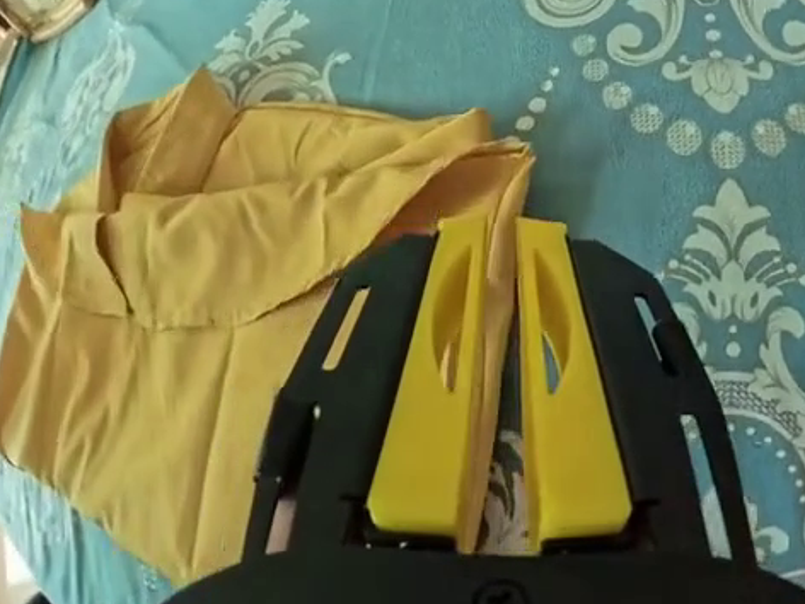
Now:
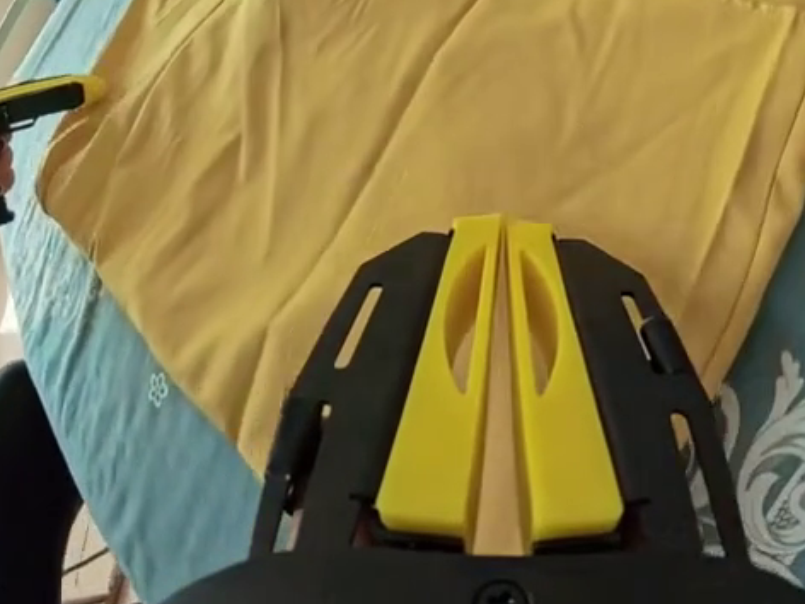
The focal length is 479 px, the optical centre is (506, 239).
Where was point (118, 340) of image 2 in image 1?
[106, 549]
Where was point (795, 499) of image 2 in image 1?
hidden
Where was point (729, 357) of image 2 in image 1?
[490, 414]
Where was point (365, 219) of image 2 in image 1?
[237, 394]
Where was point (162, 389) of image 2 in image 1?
[152, 575]
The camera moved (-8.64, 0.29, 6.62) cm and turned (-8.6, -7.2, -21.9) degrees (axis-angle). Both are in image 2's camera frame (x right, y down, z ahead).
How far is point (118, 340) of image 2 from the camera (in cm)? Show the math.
Match in image 1: (106, 549)
Lens distortion: too large to triangulate
Estimated depth ≈ 29.8 cm
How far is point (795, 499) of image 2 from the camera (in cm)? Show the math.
Match in image 1: hidden, so can't triangulate
Estimated depth ≈ 15.1 cm
